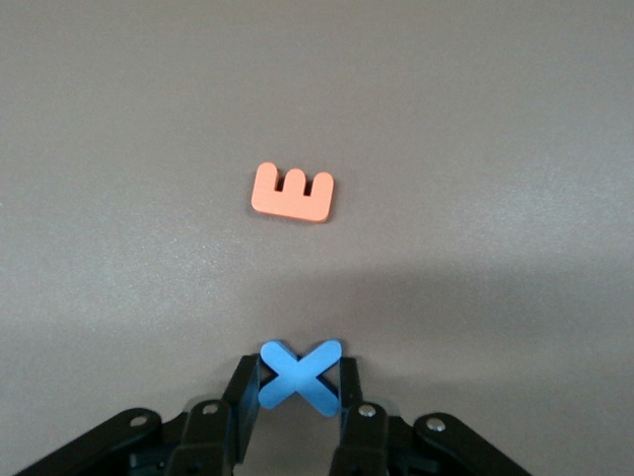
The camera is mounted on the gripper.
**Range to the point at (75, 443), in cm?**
~10.0 centimeters

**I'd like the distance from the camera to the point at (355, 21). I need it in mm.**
~177 millimeters

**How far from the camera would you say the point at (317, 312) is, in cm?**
~16.3 centimeters

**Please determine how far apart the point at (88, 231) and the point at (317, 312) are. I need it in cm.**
~10.3 centimeters

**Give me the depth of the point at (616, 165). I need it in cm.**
~16.9 centimeters

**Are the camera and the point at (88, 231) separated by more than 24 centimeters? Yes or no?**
no

